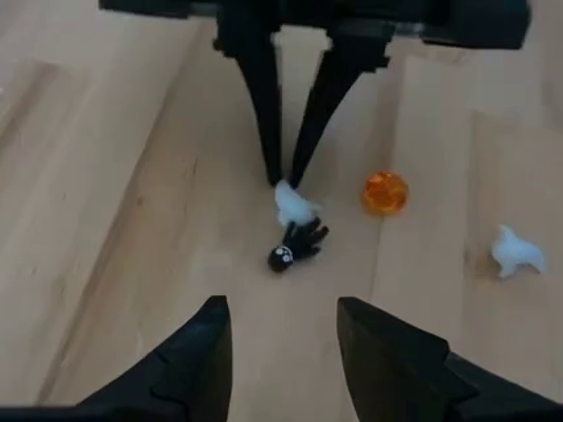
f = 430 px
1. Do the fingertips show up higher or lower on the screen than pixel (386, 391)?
Higher.
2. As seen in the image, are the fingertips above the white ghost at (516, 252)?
Nope.
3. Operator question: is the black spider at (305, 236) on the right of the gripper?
Yep.
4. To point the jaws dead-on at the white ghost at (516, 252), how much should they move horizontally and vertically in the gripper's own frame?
Right: 0.129 meters, then down: 0.027 meters.
